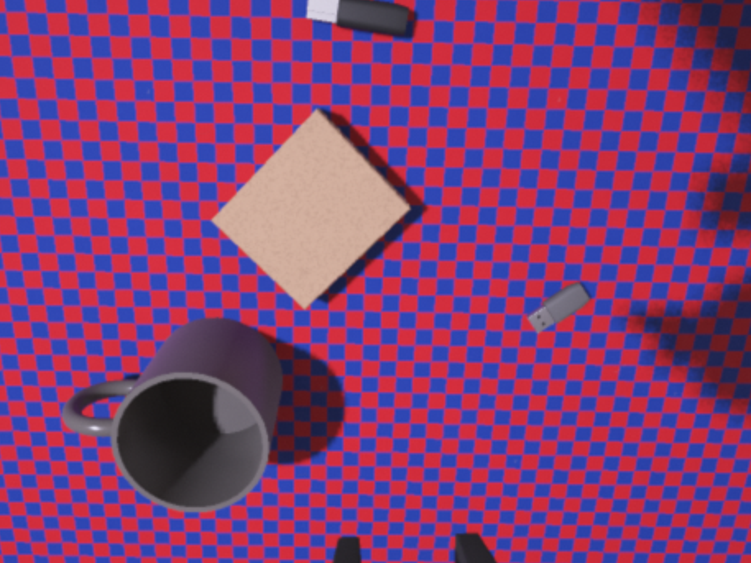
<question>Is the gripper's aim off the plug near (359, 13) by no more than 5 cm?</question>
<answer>no</answer>
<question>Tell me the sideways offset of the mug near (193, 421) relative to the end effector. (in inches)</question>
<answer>4 in left</answer>
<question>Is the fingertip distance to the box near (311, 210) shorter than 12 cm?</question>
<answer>no</answer>
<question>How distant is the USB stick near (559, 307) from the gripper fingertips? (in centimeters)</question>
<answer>about 33 cm</answer>
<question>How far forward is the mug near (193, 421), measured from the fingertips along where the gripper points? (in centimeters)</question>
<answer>about 31 cm</answer>
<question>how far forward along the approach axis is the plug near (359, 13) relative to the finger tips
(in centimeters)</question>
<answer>about 29 cm</answer>
